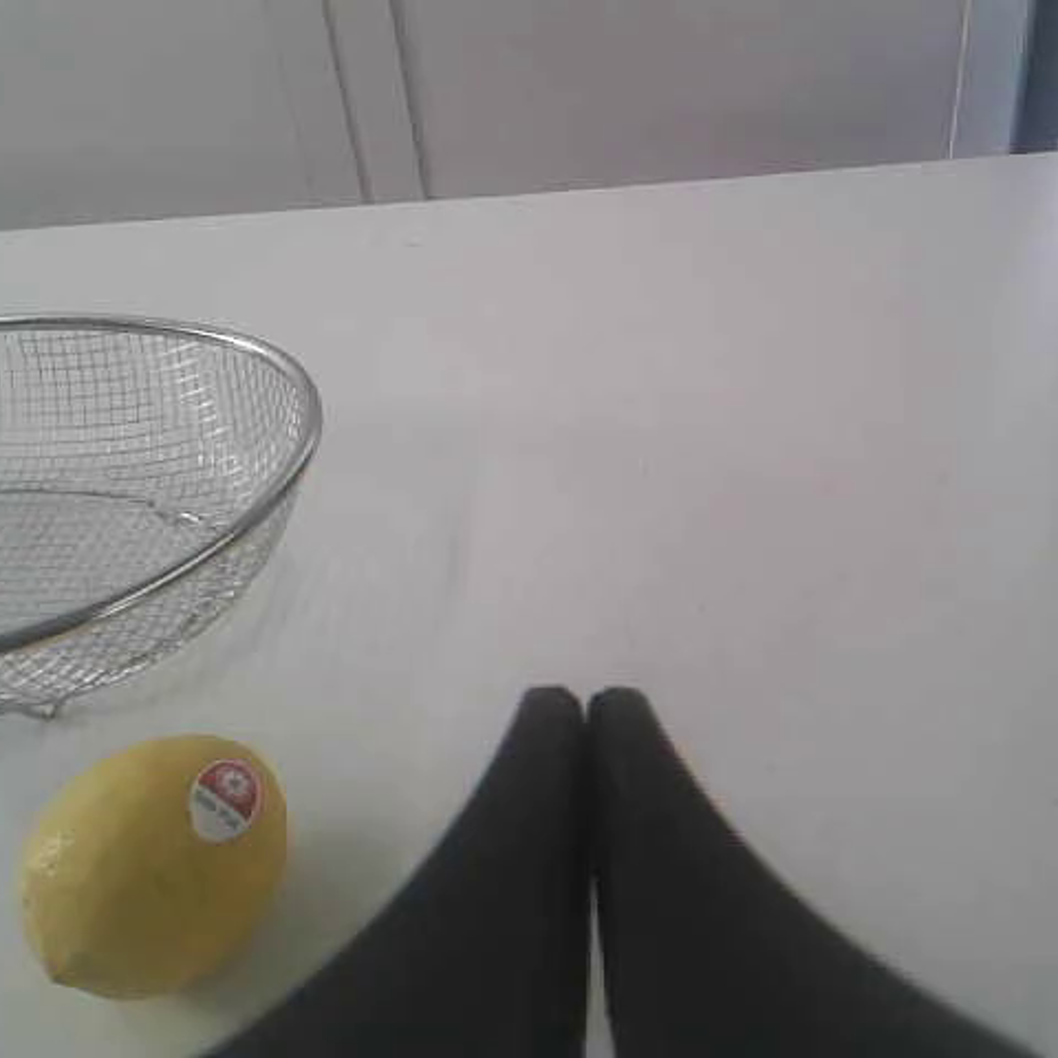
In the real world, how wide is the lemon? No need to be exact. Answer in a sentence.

It's about 60 millimetres across.

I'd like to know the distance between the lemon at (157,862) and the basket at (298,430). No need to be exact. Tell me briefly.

Looks like 161 millimetres.

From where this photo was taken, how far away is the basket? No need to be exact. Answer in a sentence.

The camera is 370 millimetres from the basket.

